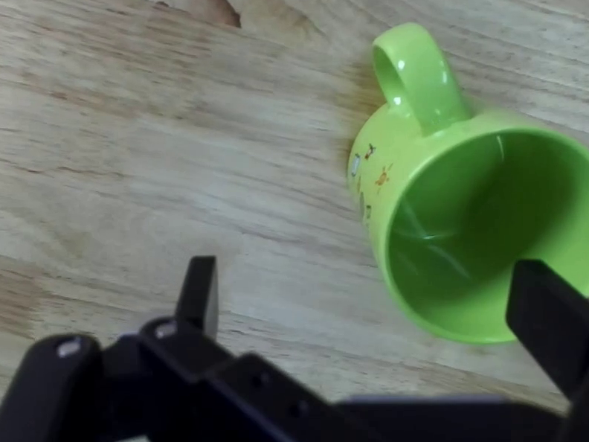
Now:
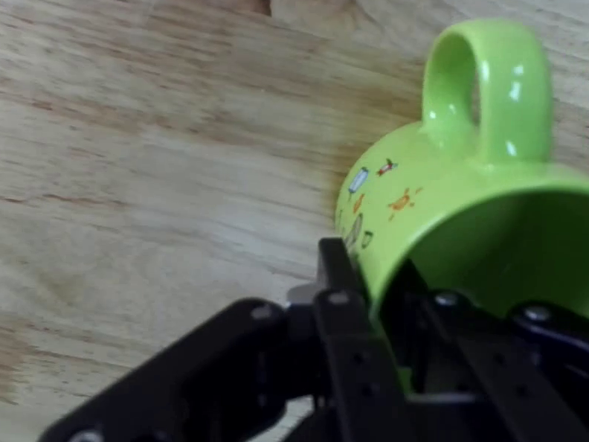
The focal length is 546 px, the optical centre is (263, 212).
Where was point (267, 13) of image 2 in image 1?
[237, 26]
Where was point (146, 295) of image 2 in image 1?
[140, 250]
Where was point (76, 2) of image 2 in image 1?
[86, 14]
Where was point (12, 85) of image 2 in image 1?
[35, 79]
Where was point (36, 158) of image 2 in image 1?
[53, 137]
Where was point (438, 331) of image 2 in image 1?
on the gripper
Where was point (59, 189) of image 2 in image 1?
[71, 163]
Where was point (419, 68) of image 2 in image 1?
[359, 70]
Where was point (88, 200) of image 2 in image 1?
[94, 172]
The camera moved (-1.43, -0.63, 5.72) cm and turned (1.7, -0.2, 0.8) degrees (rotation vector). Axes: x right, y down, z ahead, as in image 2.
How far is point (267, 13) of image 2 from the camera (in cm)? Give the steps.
Match in image 1: (237, 26)
Lens distortion: small
Corrected for the turn = (237, 26) rotated by (-1.7, 0.2, -0.8) degrees = (237, 44)
Shift in y = 44 - 13 = 31 px
Pixels from centre = 44 - 212 = -168 px
Depth = (focal length * move down - pixels from centre * move ahead) / shift = (546 * (-0.63) - (-168) * 5.72) / 31 = (-343.98 - (-960.96)) / 31 = 616.98 / 31 = 19.9 cm
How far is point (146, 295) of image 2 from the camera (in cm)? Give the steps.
Match in image 1: (140, 250)
Lens distortion: small
Corrected for the turn = (140, 250) rotated by (-1.7, 0.2, -0.8) degrees = (142, 268)
Shift in y = 268 - 295 = -27 px
Pixels from centre = 268 - 212 = 56 px
Depth = (focal length * move down - pixels from centre * move ahead) / shift = (546 * (-0.63) - 56 * 5.72) / (-27) = (-343.98 - 320.32) / (-27) = -664.3 / (-27) = 24.6 cm
